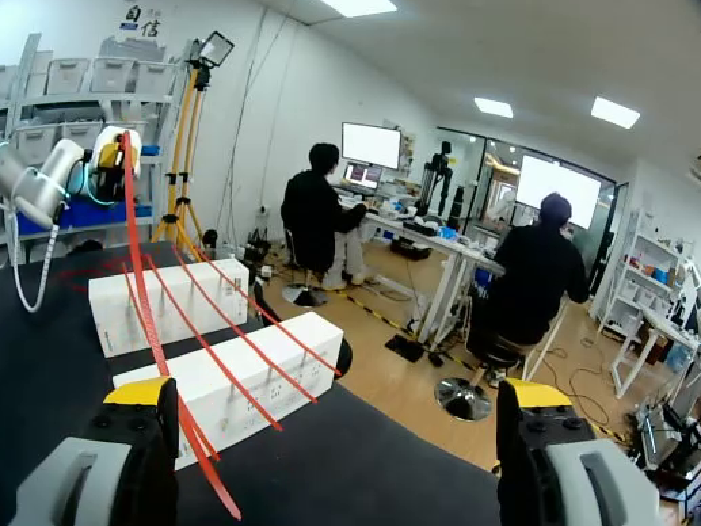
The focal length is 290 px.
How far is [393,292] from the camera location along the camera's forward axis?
2.702m

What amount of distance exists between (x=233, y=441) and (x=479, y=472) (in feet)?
1.051

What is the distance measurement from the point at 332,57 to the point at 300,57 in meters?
0.521

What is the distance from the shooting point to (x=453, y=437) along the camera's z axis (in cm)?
118.0

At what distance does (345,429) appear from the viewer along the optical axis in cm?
33.7

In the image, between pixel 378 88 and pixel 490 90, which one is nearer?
pixel 490 90

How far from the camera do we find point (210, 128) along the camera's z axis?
83.86 inches

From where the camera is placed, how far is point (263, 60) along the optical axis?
87.43 inches

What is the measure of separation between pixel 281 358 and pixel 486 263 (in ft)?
5.040

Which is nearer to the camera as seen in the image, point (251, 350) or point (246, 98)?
point (251, 350)

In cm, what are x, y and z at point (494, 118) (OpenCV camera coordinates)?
(262.5, -258.4, 422.1)

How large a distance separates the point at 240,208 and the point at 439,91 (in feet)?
11.693

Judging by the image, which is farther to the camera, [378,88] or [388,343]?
[378,88]

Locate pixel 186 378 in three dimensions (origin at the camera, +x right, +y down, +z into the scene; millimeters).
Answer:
(-155, 111, 224)

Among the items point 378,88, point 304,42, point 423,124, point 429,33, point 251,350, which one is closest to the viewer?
point 251,350

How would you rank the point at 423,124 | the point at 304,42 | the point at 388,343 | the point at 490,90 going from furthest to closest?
the point at 423,124
the point at 490,90
the point at 304,42
the point at 388,343

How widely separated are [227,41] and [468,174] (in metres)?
5.131

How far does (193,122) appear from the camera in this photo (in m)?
1.769

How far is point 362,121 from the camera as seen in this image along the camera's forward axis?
3699 millimetres

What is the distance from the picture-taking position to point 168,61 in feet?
5.095

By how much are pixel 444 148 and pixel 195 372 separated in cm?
424.3

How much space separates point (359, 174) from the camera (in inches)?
100.87

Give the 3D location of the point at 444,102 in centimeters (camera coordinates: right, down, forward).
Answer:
(169.9, -285.1, 433.7)
